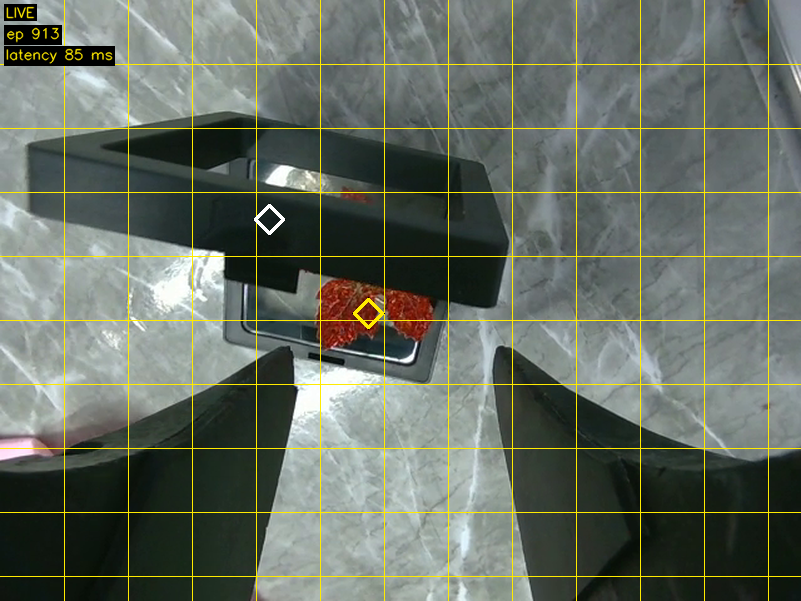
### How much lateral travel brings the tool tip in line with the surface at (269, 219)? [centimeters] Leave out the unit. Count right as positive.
-1.4

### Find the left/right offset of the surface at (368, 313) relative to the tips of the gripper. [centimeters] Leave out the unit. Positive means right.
-0.7

